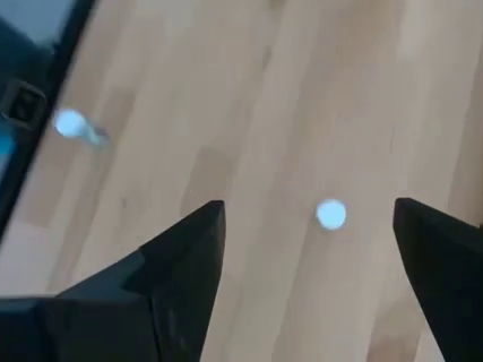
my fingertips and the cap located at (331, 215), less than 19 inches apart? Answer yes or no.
yes
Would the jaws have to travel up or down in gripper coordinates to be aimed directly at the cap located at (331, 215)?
down
